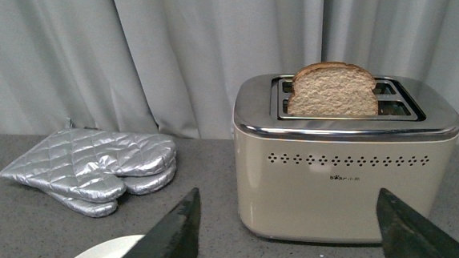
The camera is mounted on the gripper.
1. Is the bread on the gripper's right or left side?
right
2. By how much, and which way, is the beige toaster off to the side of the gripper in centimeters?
right by 9
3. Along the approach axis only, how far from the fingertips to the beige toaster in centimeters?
20
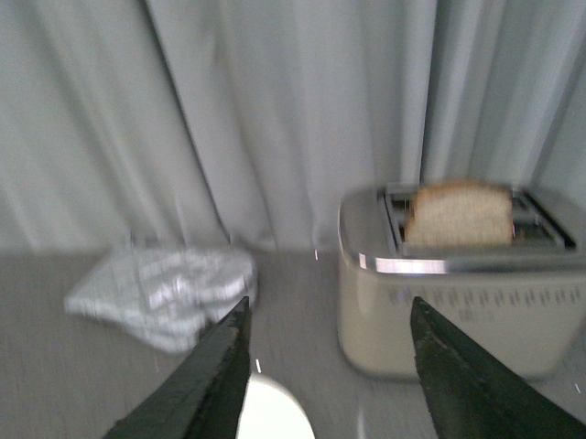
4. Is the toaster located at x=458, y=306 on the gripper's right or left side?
right
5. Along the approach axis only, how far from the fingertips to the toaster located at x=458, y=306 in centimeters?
18
